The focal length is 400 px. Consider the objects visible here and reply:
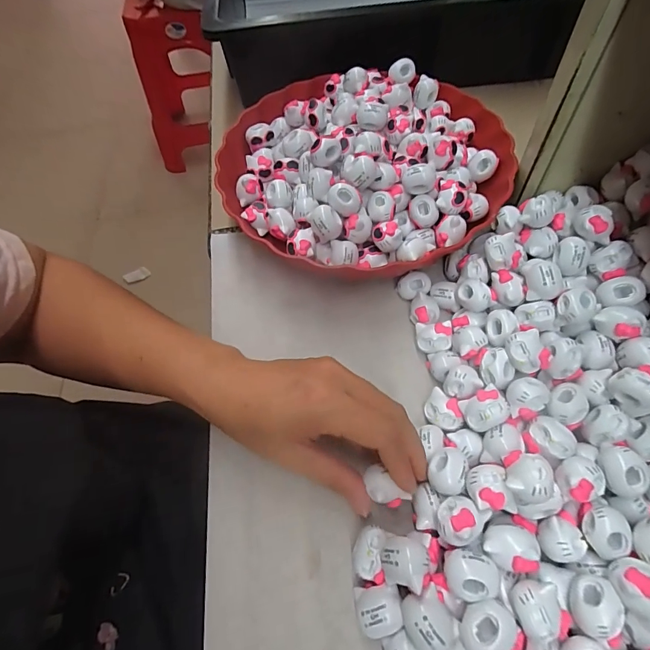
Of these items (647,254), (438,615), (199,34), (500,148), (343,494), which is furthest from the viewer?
(199,34)

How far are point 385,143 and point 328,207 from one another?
0.256ft

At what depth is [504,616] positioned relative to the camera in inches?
7.14

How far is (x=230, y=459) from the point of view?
9.75 inches

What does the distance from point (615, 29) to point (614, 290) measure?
144 millimetres

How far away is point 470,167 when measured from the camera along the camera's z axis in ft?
1.061

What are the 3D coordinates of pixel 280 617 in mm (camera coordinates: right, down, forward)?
(-23, 154, 217)

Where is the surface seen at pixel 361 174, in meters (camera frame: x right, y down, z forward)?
(0.027, -0.111, 0.288)

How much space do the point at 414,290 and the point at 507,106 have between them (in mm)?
318

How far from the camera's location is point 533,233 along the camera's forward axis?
0.280 metres

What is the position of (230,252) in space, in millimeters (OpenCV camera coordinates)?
(-80, -62, 341)

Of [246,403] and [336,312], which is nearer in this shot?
[246,403]

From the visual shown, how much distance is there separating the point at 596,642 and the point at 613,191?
263 millimetres

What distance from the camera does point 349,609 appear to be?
215 millimetres

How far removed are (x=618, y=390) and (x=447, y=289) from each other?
0.397ft

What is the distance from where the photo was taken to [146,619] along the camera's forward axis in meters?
0.258

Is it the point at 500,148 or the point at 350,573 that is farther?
the point at 500,148

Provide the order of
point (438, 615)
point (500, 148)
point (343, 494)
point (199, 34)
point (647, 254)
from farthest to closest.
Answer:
point (199, 34) → point (500, 148) → point (647, 254) → point (343, 494) → point (438, 615)

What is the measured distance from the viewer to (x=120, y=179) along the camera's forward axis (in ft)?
6.693

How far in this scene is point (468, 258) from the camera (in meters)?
0.290

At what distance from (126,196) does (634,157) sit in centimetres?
226.2

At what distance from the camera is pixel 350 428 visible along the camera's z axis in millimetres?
201
